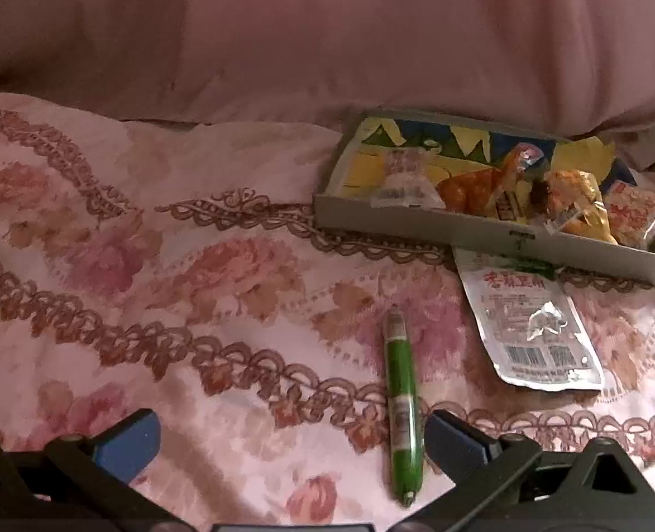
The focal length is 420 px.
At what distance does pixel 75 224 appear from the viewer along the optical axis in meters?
0.376

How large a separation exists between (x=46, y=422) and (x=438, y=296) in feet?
1.032

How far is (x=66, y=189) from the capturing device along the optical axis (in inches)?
14.91

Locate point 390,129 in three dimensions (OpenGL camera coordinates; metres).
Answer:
(0.089, 0.190, -0.548)

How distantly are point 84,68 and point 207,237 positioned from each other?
1.968ft

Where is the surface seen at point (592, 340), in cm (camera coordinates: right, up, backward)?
(21.3, -5.3, -27.8)

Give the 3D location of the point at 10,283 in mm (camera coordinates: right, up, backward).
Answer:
(-308, -8, -319)

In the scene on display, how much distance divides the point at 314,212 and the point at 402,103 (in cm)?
32.6

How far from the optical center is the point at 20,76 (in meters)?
0.625

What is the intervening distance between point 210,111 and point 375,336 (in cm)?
50.8

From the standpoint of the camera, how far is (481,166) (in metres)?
0.489

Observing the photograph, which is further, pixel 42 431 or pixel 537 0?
pixel 537 0

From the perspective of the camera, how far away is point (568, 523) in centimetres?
5.0

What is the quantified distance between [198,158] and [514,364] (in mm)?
424

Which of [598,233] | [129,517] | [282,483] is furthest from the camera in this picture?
[598,233]

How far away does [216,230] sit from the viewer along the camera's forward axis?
0.386 meters

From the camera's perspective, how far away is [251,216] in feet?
1.289

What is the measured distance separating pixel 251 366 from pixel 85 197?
0.290m

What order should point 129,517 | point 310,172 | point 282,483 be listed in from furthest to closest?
point 310,172
point 282,483
point 129,517

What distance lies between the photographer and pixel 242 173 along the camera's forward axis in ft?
1.489

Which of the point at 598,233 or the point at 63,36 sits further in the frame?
the point at 63,36

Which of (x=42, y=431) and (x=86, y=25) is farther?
(x=86, y=25)

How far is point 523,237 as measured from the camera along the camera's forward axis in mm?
327
